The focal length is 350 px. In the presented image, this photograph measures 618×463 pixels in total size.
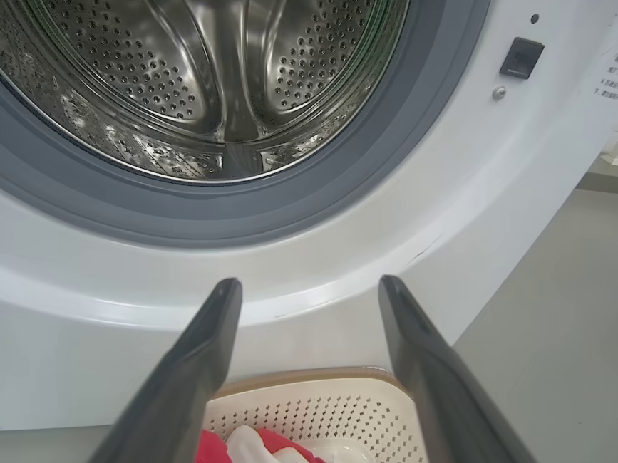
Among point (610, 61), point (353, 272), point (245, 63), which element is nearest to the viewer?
point (610, 61)

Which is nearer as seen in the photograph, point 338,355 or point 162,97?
point 338,355

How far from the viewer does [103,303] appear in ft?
0.955

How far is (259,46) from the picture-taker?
532 millimetres

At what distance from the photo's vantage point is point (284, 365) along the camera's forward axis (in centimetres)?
38.0

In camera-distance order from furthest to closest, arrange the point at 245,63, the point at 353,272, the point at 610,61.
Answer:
the point at 245,63 → the point at 353,272 → the point at 610,61

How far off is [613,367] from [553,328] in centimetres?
13.0

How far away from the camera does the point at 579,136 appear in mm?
251

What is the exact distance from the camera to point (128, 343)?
311 millimetres

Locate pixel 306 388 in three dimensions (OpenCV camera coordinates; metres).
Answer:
(-0.002, 0.187, 0.397)

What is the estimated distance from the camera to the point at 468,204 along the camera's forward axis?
0.283 m

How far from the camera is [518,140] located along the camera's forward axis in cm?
25.8

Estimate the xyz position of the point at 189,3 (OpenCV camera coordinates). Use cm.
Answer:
(-16.1, -30.9, 48.4)

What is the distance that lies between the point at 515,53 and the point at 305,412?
423mm

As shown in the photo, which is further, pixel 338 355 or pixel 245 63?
pixel 245 63

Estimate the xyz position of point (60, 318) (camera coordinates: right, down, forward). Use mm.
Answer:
(-204, 71, 277)

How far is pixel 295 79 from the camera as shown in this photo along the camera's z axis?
57.2 cm

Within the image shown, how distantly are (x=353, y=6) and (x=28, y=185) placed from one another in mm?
485

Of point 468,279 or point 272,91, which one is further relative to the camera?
point 272,91

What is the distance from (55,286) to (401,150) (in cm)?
29.2

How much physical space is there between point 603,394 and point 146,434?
2.832ft

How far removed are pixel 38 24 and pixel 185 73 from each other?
199mm

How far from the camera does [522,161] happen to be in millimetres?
260
